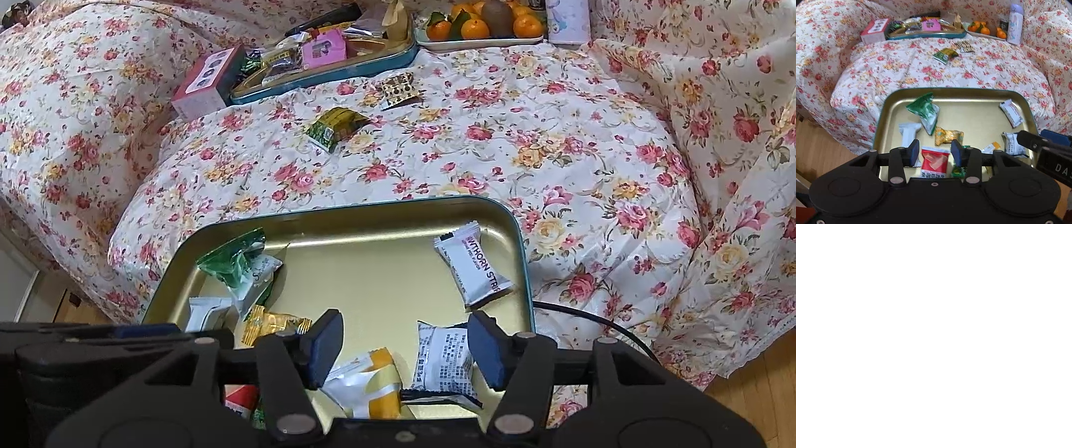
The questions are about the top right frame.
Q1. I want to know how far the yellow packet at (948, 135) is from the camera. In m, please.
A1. In camera coordinates, the yellow packet at (948, 135) has a depth of 0.223 meters.

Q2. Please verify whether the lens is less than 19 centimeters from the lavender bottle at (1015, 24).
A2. No

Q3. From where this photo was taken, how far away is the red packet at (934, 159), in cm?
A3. In camera coordinates, the red packet at (934, 159) has a depth of 20.0 centimeters.

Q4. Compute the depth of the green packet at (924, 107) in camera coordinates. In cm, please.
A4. The green packet at (924, 107) is at a depth of 23.9 centimeters.

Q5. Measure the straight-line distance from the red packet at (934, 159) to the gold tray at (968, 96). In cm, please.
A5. The red packet at (934, 159) and the gold tray at (968, 96) sit about 15.0 centimeters from each other.

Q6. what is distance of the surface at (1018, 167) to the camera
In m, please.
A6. The z-distance from the camera to the surface at (1018, 167) is 0.062 meters.

